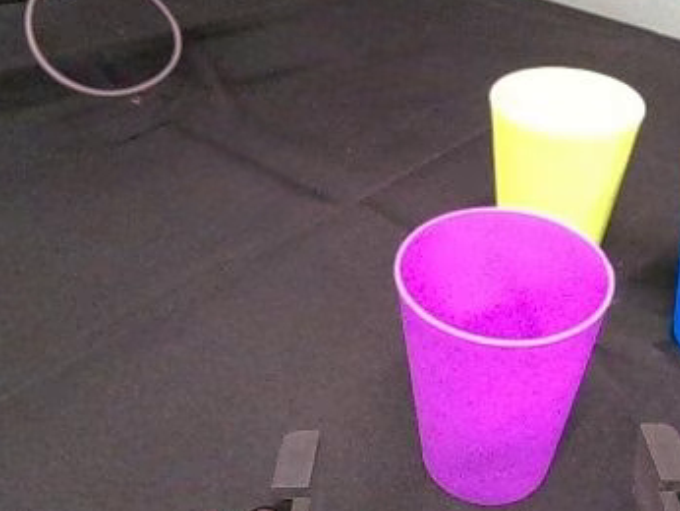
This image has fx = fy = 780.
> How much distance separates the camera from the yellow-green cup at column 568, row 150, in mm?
Around 286 millimeters.
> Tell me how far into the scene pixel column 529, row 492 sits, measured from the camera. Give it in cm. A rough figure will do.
About 25 centimeters.
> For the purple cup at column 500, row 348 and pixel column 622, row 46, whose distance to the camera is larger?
Pixel column 622, row 46.
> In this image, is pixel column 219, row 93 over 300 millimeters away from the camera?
Yep.
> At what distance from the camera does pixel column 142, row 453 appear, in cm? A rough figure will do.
Depth: 28 centimeters.
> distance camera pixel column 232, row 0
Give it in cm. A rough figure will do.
Around 65 centimeters.
